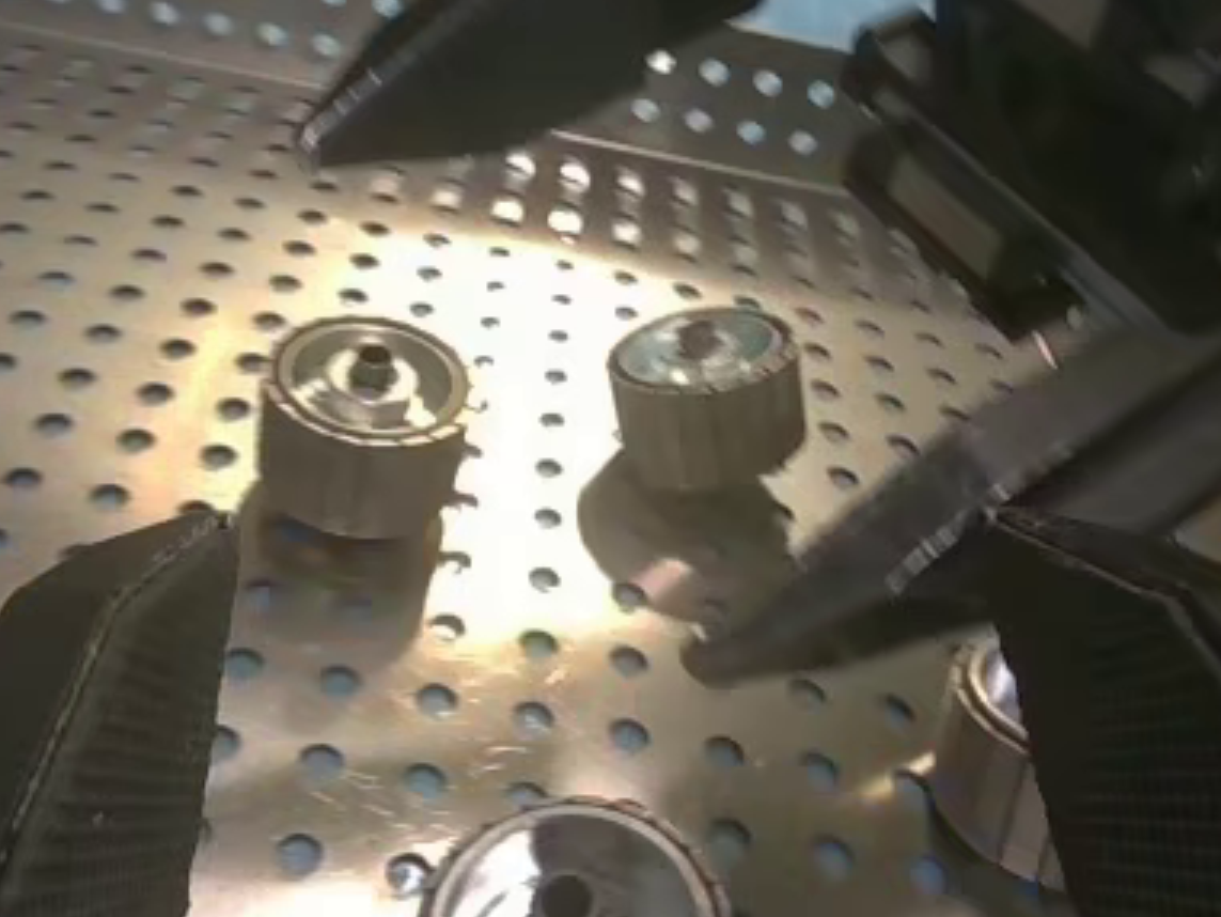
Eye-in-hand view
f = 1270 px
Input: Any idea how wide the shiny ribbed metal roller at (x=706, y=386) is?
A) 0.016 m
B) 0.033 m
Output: B
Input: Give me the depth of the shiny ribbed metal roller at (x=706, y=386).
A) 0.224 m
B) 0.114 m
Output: A
